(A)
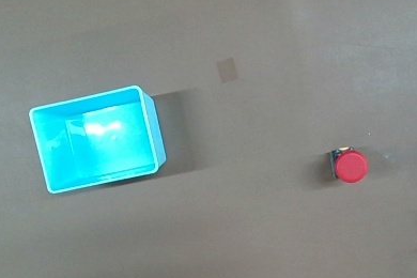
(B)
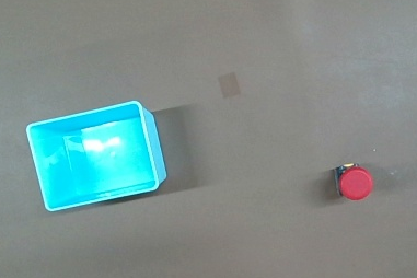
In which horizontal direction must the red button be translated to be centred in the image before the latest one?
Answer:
Left.
